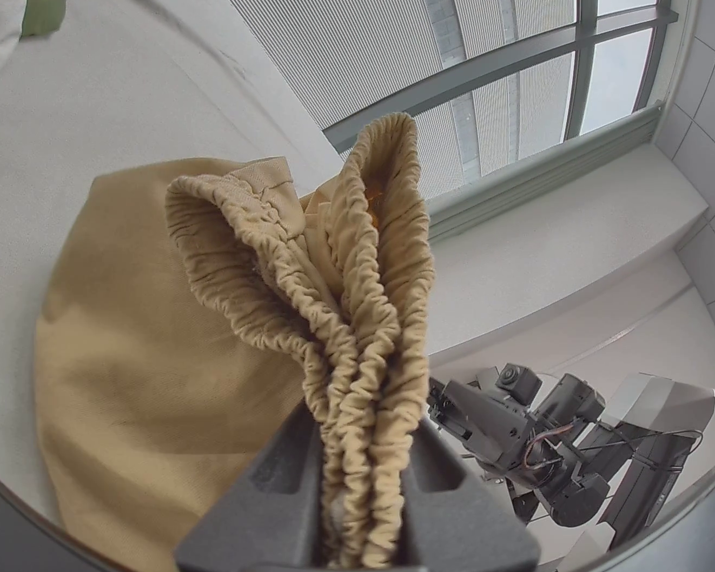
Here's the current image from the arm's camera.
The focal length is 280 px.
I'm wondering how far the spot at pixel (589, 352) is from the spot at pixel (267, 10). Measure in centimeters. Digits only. 313.2
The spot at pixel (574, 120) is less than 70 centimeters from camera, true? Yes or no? no
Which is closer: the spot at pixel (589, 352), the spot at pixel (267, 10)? spot at pixel (267, 10)
